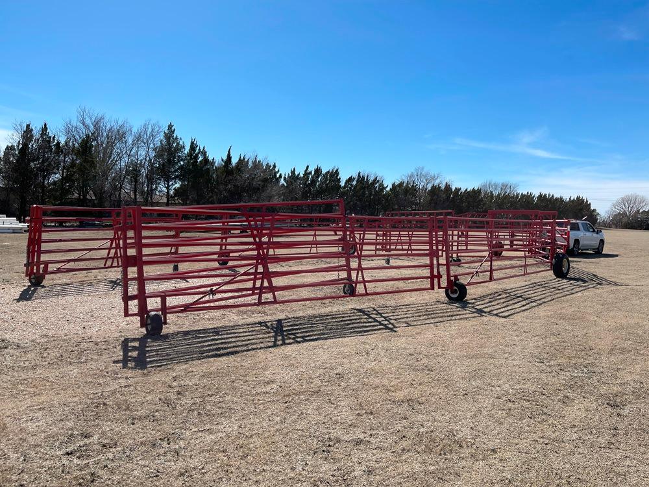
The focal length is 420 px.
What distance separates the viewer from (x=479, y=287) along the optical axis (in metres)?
10.0

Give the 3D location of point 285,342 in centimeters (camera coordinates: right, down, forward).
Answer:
(-51, 130, 556)

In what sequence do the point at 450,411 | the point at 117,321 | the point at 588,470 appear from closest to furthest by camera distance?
the point at 588,470, the point at 450,411, the point at 117,321

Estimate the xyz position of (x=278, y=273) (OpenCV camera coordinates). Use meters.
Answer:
(-0.76, 0.50, 7.03)

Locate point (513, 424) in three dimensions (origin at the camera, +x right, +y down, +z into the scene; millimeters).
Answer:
(1549, 1485, 3463)

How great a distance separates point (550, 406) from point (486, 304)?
4.54 meters

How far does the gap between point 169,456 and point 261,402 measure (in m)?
0.97

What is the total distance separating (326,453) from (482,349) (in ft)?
10.1

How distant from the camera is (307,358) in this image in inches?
195

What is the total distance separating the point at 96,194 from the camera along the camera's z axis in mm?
39594

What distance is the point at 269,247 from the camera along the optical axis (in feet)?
22.0

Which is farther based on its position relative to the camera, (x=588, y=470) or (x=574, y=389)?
(x=574, y=389)

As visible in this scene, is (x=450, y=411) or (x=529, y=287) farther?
(x=529, y=287)

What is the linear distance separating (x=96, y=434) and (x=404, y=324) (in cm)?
444

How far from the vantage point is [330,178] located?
181 feet

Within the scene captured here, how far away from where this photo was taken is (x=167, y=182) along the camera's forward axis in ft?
143

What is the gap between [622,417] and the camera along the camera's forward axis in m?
3.66

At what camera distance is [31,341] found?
214 inches

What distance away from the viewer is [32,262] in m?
9.62

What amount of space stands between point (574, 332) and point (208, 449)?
5541mm

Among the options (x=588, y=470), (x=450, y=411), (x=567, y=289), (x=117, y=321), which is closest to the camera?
(x=588, y=470)

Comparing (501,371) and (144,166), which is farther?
(144,166)

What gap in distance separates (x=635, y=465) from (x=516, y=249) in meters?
8.52
